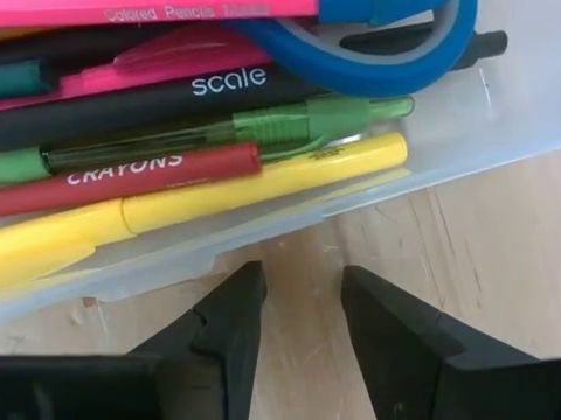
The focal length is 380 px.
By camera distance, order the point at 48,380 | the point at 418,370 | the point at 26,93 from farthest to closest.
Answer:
the point at 26,93
the point at 418,370
the point at 48,380

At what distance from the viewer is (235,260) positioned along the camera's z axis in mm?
108

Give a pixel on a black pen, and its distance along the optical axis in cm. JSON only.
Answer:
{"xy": [125, 107], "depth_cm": 8.9}

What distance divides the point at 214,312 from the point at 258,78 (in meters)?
0.055

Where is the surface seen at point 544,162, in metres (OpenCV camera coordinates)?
(0.075, -0.013, 0.110)

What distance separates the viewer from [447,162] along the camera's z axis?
109 mm

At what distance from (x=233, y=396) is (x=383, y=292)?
0.039 meters

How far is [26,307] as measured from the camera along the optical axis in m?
0.105

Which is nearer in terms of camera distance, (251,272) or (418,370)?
(418,370)

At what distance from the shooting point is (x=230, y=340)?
63 millimetres

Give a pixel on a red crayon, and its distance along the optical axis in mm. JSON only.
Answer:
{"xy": [115, 179], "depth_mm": 93}

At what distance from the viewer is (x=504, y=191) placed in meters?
0.110

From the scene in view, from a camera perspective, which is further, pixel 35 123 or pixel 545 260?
pixel 545 260

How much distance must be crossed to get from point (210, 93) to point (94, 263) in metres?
0.057

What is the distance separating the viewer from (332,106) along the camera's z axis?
0.095m

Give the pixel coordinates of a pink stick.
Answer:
(103, 11)

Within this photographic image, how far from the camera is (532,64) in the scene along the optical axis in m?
0.111

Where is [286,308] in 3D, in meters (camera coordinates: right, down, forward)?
(0.002, 0.028, 0.108)

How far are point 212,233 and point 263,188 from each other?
0.022 m

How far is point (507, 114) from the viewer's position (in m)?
0.110
